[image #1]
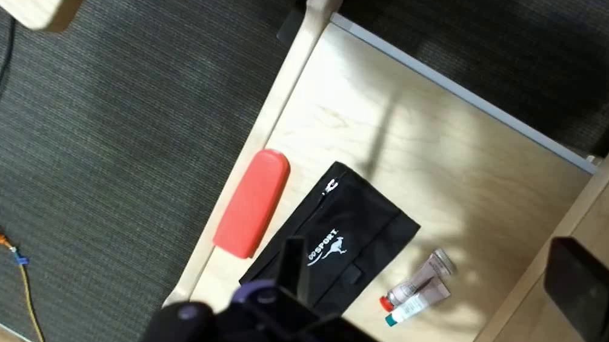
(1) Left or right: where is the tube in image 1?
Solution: Right.
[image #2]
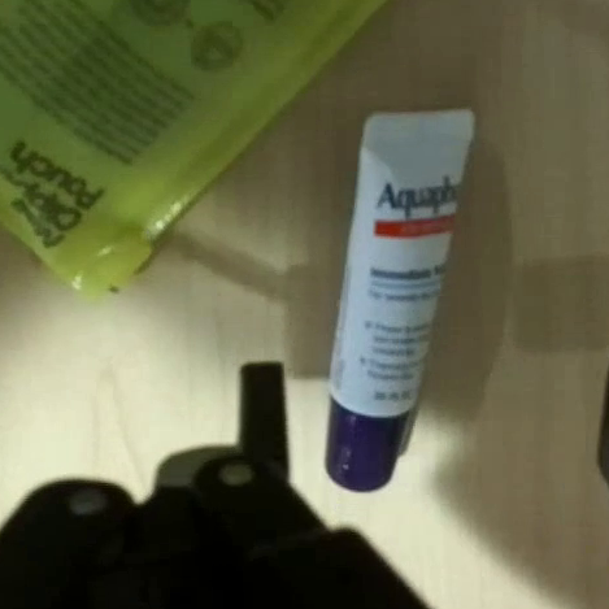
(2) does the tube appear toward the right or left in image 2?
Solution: Right.
